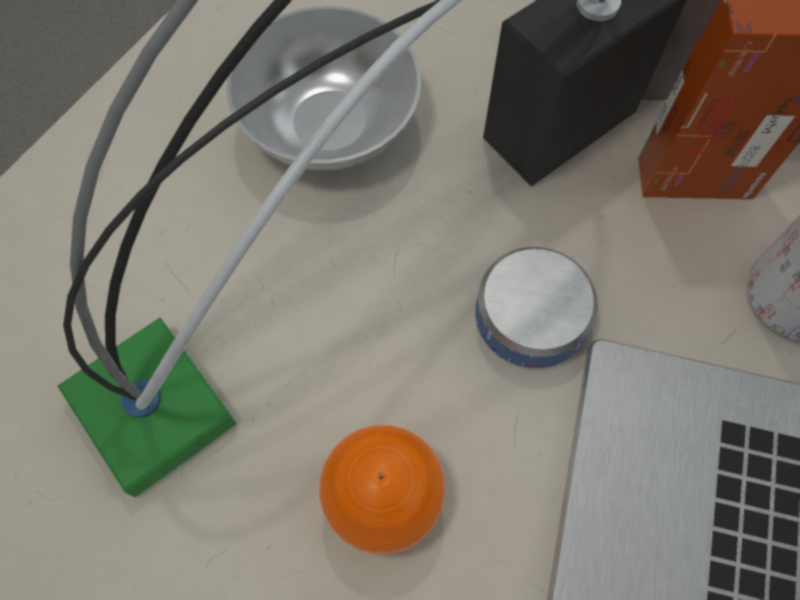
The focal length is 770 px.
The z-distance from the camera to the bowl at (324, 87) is 65.6 centimetres.
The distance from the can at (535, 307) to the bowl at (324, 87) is 27.0 centimetres.
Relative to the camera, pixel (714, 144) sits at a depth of 54.9 centimetres.
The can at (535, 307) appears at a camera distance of 54.2 centimetres.
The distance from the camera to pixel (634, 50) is 54.1 centimetres.
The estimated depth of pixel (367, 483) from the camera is 45.6 centimetres.
